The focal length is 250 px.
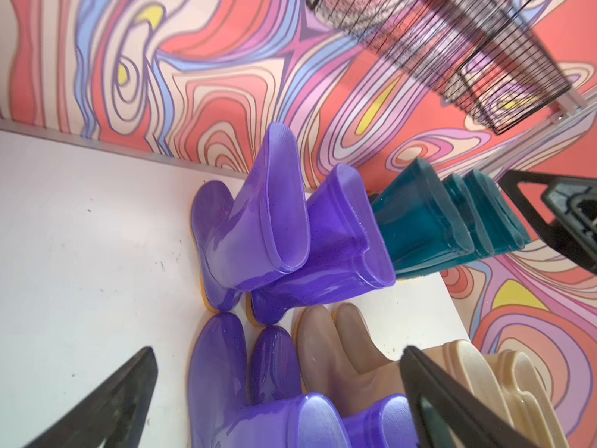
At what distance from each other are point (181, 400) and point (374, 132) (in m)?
0.620

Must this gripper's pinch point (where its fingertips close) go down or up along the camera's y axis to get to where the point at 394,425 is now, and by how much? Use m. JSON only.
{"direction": "down", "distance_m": 0.092}

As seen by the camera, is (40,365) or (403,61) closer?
(40,365)

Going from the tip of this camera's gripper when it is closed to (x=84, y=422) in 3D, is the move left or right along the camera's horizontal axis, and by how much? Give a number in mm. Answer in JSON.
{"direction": "left", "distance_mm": 45}

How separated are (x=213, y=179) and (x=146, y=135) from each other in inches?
5.98

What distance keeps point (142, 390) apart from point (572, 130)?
967 millimetres

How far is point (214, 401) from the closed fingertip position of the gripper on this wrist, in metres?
0.282

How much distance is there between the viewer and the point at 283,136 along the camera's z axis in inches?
10.78

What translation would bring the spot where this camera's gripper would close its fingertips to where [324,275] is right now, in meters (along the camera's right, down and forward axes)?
(0.035, 0.004, 0.183)

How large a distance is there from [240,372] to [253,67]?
17.78 inches

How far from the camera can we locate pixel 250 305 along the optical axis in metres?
0.444

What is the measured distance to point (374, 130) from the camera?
61.2 cm

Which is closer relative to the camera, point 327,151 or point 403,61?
point 403,61

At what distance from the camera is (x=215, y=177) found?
1.803 ft

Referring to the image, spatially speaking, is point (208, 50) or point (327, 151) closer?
point (208, 50)

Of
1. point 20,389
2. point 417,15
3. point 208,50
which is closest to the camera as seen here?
point 20,389

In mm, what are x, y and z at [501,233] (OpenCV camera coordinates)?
(384, 16, 516)

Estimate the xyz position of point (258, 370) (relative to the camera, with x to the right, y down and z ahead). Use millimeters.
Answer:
(-62, 205, 373)

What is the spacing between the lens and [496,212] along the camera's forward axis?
522 mm

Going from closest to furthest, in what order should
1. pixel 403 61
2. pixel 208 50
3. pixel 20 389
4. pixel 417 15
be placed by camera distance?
pixel 20 389
pixel 208 50
pixel 417 15
pixel 403 61

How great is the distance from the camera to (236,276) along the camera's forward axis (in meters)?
0.292

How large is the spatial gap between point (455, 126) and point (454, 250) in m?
0.415

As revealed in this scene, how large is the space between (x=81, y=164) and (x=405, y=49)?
1.983 ft

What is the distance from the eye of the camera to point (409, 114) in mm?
598

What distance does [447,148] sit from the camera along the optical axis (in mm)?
727

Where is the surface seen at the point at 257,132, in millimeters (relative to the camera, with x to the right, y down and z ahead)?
(-92, -186, 537)

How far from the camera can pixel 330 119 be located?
556 mm
